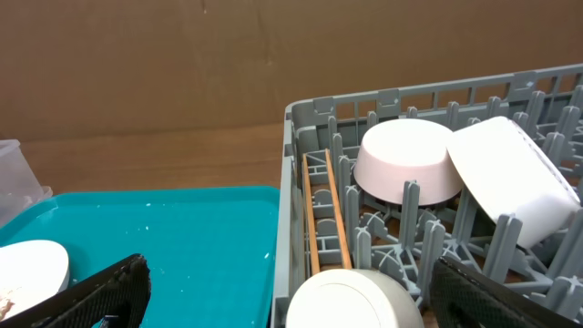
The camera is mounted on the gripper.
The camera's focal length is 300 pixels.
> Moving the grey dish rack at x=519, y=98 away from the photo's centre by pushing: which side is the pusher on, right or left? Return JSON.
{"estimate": "left"}
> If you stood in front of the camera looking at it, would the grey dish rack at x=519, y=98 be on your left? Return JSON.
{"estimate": "yes"}
